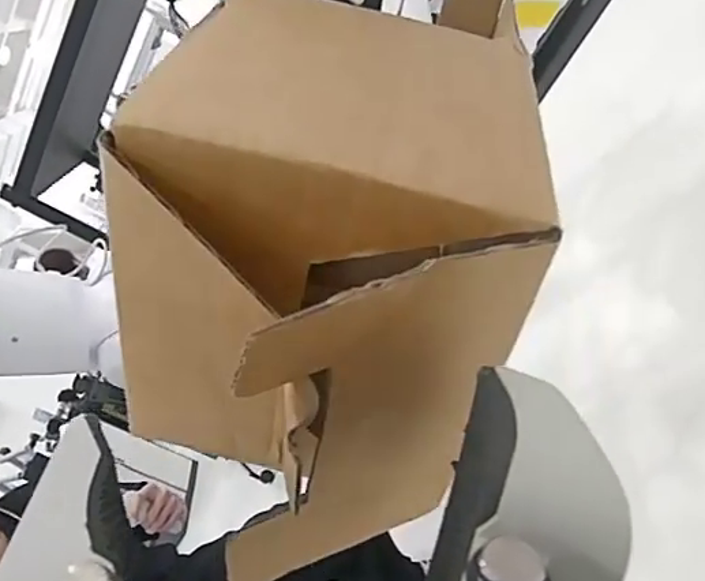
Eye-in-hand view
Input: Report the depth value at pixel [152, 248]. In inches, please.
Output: Its depth is about 5.0 inches.
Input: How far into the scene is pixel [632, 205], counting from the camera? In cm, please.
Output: 44.9 centimetres, roughly.
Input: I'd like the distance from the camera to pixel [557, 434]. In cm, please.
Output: It's 9.6 centimetres away.
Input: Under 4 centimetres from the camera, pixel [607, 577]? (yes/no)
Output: no
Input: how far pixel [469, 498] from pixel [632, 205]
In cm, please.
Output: They're about 39.4 centimetres apart.
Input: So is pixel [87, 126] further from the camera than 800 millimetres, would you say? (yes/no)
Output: yes
